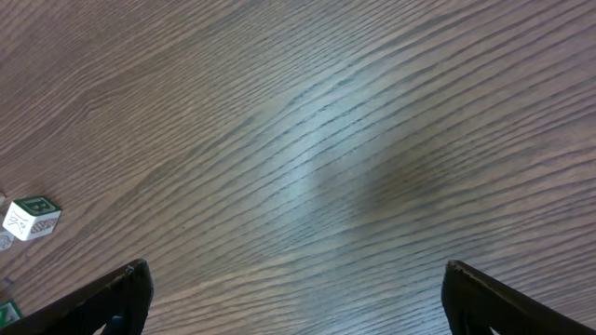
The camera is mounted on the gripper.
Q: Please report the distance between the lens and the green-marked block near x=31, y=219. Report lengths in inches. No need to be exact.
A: Along the camera's viewing axis, the green-marked block near x=31, y=219 is 11 inches out.
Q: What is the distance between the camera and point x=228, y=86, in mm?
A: The depth of point x=228, y=86 is 265 millimetres.
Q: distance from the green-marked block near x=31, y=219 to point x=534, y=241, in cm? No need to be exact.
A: The distance separating the green-marked block near x=31, y=219 and point x=534, y=241 is roughly 44 centimetres.
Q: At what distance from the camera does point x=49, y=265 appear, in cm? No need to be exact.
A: In camera coordinates, point x=49, y=265 has a depth of 33 centimetres.
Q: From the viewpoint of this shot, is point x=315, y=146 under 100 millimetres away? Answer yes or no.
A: no
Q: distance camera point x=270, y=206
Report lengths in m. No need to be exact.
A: The estimated depth of point x=270, y=206 from the camera is 0.27 metres.
